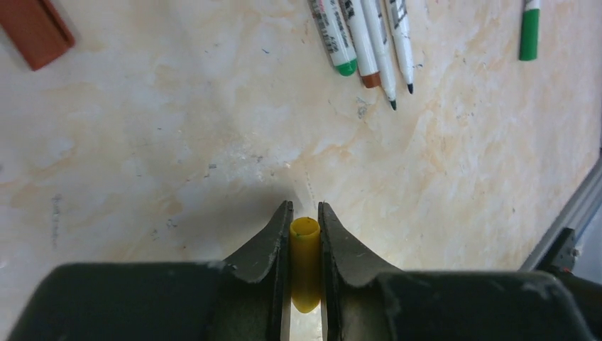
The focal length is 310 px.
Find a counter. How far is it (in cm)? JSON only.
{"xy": [177, 142], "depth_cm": 12.0}
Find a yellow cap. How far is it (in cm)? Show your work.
Pixel: (305, 273)
Endpoints: (305, 216), (307, 312)
Apparent span = √((307 − 305)² + (312 − 216)²) = 96 px
Actual span ≈ 3.8 cm
Depth = focal length × actual span ÷ apparent span = 310 × 3.8 ÷ 96 = 12.3 cm
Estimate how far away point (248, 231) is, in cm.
14.3
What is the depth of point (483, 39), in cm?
23.6
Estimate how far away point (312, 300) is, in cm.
11.7
